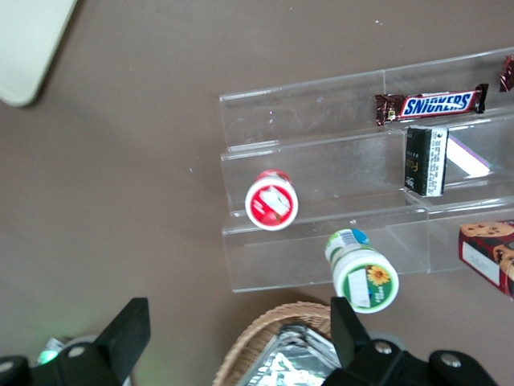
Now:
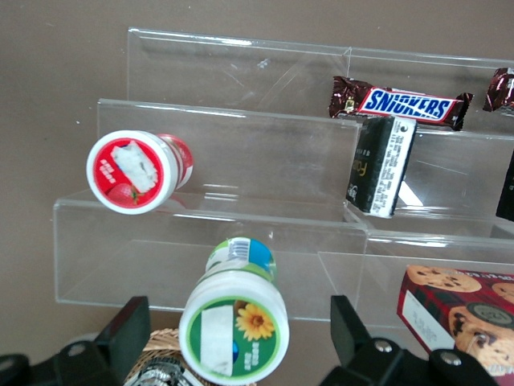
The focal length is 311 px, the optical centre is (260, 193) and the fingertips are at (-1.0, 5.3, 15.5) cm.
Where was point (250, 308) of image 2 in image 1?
[374, 268]
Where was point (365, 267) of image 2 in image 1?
[430, 232]
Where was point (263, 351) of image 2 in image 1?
[385, 290]
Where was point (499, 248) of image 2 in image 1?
out of view
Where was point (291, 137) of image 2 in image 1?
[356, 152]
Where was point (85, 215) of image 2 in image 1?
[242, 235]
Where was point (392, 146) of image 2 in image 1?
[433, 149]
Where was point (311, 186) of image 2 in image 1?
[377, 182]
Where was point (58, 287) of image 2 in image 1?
[232, 282]
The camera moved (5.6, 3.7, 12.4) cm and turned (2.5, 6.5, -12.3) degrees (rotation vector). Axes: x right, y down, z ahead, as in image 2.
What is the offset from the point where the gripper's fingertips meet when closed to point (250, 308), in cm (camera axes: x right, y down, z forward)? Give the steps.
In image 1: (374, 268)
Lens distortion: small
Corrected for the turn = (374, 268) rotated by (-2.5, -6.5, 12.3) degrees = (317, 298)
Parallax in x = 317 - 250 = 67 px
Pixels from centre = 317 - 260 = 57 px
Depth = (focal length · move right - pixels from centre · move ahead) / parallax = (311 · 5.6 - 57 · 12.4) / 67 = (1741.6 - 706.8) / 67 = 1034.8 / 67 = 15.4 cm
Right of the camera = (x - centre x) · depth / focal length = (250 - 260) · 15.4 / 311 = -0.5 cm
Down from the camera = (y - centre y) · depth / focal length = (308 - 193) · 15.4 / 311 = 5.7 cm
From the fingertips = (right, down, depth) - fingertips = (-0.5, 5.7, 15.4) - (-1.0, 5.3, 15.5) = (0.5, 0.4, -0.1) cm
Would closing now pinch that exact spot? yes
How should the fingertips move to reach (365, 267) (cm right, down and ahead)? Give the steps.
In image 1: (430, 232)
Lens distortion: small, but the point shifts too little to triangulate reliably
Estimated depth ≈ 23.8 cm
Right of the camera = (x - centre x) · depth / focal length = (365 - 260) · 23.8 / 311 = 8.0 cm
Down from the camera = (y - centre y) · depth / focal length = (267 - 193) · 23.8 / 311 = 5.7 cm
From the fingertips = (right, down, depth) - fingertips = (8.0, 5.7, 23.8) - (-1.0, 5.3, 15.5) = (9.0, 0.4, 8.3) cm
Would closing now pinch that exact spot? no
